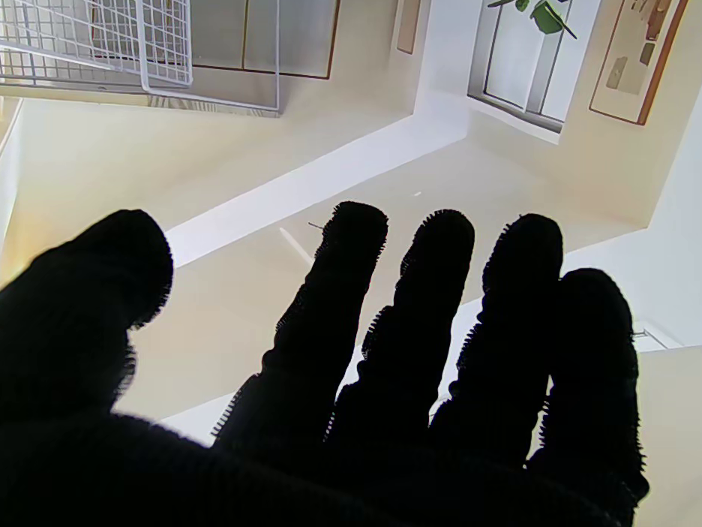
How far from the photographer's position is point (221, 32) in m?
0.516

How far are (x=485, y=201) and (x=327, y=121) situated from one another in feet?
0.711

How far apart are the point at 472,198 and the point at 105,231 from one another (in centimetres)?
46.8

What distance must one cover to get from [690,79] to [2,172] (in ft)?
3.059

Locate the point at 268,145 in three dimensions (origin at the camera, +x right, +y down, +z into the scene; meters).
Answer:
(-0.105, -0.150, 0.526)

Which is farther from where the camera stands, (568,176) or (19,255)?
(19,255)

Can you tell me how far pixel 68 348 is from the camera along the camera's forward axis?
0.061 metres

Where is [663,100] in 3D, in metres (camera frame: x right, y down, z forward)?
(0.346, -0.180, 0.453)

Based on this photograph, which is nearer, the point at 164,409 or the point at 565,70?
the point at 565,70

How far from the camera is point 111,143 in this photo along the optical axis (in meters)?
0.582

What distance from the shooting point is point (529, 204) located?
0.501 meters

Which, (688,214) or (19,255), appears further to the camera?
(19,255)

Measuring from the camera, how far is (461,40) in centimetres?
48.0

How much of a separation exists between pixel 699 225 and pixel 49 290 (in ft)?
1.966

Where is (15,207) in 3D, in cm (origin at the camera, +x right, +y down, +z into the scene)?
(-52.3, -8.7, 63.7)

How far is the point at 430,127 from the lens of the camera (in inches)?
19.32

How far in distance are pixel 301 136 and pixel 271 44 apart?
11.5 cm

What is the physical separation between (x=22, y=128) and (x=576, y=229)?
793 millimetres

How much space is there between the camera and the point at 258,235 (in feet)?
1.797

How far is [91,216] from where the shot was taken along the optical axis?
606 mm

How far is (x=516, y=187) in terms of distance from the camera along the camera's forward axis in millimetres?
499
